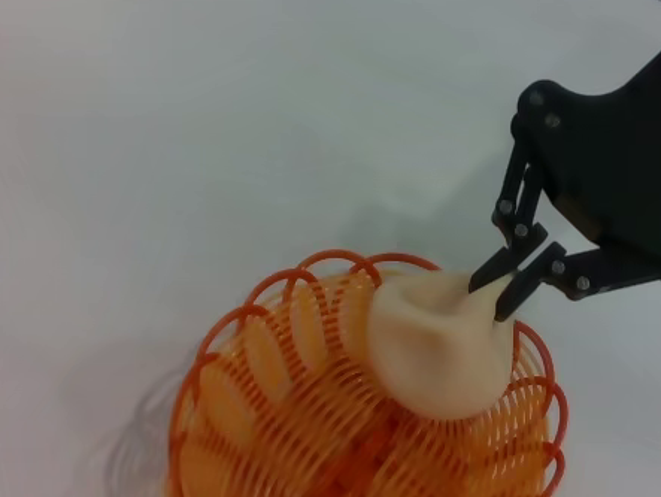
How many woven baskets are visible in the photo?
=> One basket
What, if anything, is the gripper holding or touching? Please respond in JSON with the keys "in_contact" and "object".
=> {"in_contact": true, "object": "soft, rounded, cream-coloured item"}
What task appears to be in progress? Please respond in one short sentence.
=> The gripper appears to be placing a pale, rounded item into an orange basket or picking it up from there.
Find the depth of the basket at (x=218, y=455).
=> In this image, the depth of the basket at (x=218, y=455) is roughly 0.326 metres.
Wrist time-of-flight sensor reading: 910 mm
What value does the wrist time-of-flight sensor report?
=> 910 mm
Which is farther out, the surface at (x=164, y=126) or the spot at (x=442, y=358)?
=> Of the two, the surface at (x=164, y=126) and the spot at (x=442, y=358), the farther is the surface at (x=164, y=126).
